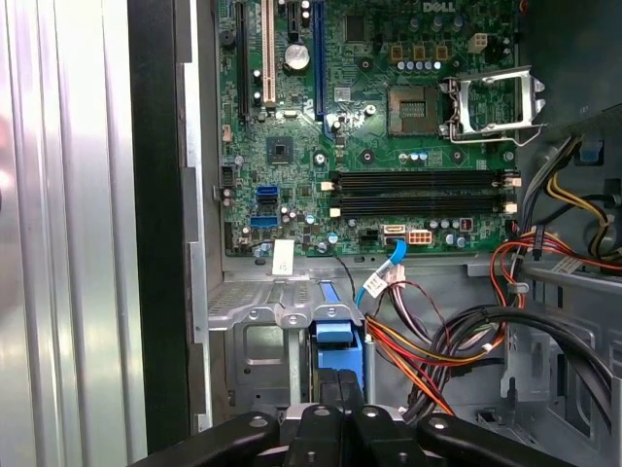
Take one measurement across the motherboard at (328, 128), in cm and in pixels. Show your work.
Physical size ≈ 21.8 cm
Opposite edges: (221, 128), (493, 128)
Apparent size = 493 − 221 = 272 px
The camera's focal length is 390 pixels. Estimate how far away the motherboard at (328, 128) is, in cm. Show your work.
Depth = focal length × physical size / apparent size = 390 × 21.8 / 272 = 31.3 cm
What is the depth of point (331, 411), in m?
0.117
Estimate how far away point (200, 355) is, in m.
0.169
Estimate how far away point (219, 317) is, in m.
0.188
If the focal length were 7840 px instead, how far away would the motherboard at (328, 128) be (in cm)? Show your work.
Depth = focal length × physical size / apparent size = 7840 × 21.8 / 272 = 628.4 cm
